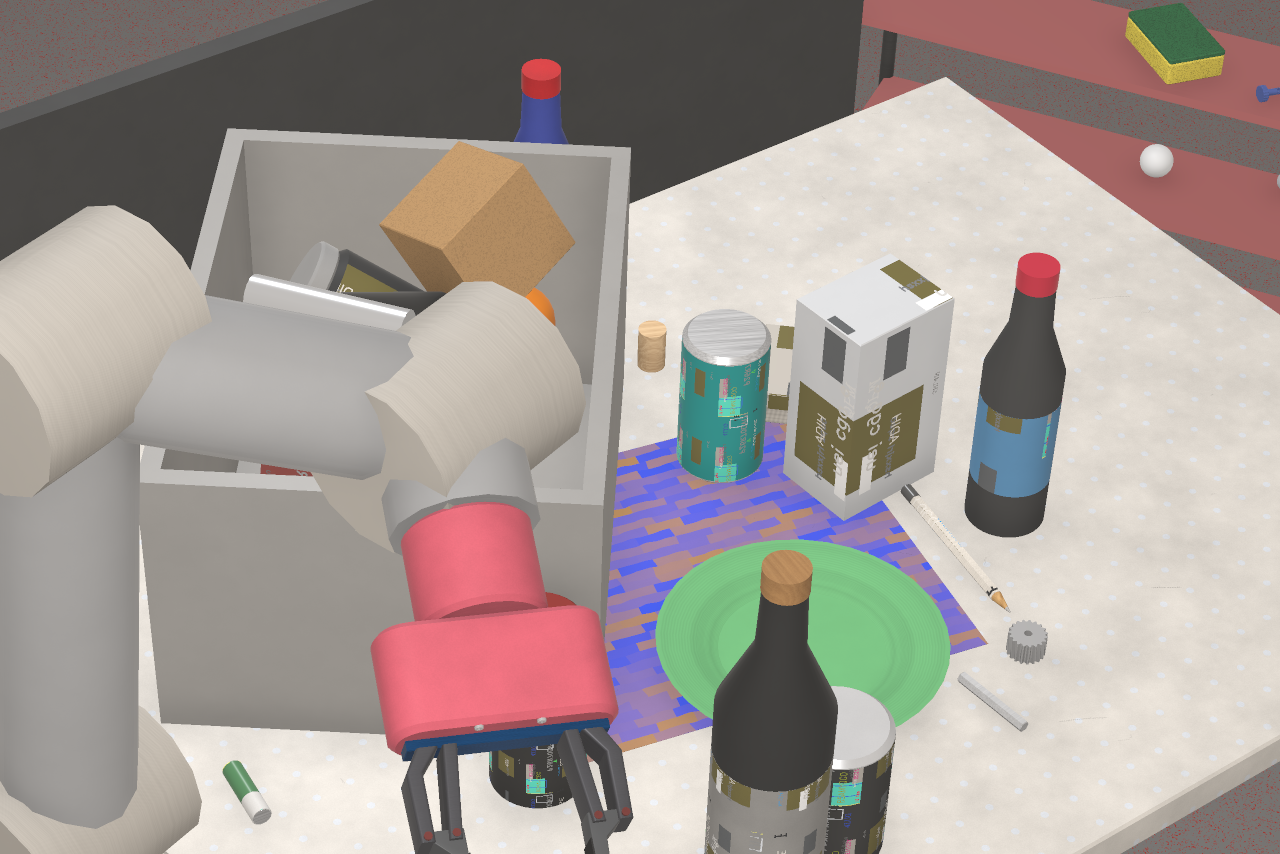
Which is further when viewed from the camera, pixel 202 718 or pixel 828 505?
pixel 828 505

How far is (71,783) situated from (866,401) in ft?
2.275

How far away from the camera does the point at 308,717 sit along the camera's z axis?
6.695 ft

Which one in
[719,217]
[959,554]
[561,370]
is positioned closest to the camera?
[561,370]

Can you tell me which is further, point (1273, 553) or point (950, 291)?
point (950, 291)

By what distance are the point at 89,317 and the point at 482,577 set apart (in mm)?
248

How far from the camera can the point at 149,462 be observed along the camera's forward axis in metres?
1.924

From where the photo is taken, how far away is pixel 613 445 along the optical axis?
2.108m

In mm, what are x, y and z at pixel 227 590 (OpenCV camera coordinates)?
(-272, 108, 1967)

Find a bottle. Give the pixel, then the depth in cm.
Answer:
[773, 729], 178.7 cm

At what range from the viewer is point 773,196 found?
8.352 ft

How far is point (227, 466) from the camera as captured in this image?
2.203 metres

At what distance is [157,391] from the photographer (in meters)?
1.536

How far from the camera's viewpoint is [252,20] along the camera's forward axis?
4.450m

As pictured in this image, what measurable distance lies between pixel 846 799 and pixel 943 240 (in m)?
0.724

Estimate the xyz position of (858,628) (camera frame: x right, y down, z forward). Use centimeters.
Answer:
(15.6, 14.4, 213.6)

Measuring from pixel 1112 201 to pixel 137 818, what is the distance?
112.6 centimetres

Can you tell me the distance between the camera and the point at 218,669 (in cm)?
201.5
